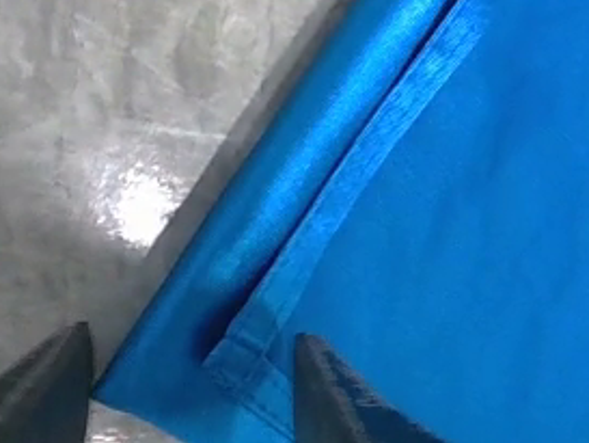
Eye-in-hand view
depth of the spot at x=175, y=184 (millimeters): 154
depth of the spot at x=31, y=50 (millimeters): 138
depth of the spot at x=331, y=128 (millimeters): 161
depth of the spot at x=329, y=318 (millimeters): 172
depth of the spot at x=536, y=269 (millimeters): 198
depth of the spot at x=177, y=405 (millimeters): 158
